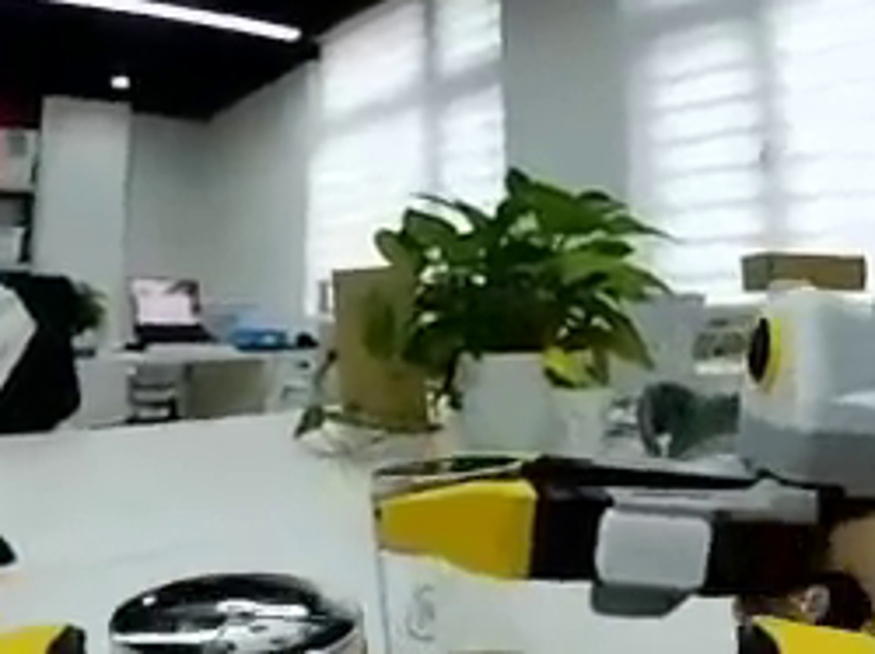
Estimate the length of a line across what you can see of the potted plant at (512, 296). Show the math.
Physical size ≈ 32.6 cm
Opposite edges: (432, 377), (612, 197)
Size in pixels = sqrt((612 - 432)^2 + (377 - 197)^2) = 255 px
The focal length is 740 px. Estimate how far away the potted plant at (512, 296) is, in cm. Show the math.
Distance from the camera = focal length * physical size / size in pixels = 740 * 32.6 / 255 = 94.6 cm
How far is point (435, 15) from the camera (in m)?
3.560
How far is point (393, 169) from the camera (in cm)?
382.5
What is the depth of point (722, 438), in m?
0.761
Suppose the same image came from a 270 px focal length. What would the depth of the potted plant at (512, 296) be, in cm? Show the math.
Distance from the camera = focal length * physical size / size in pixels = 270 * 32.6 / 255 = 34.5 cm
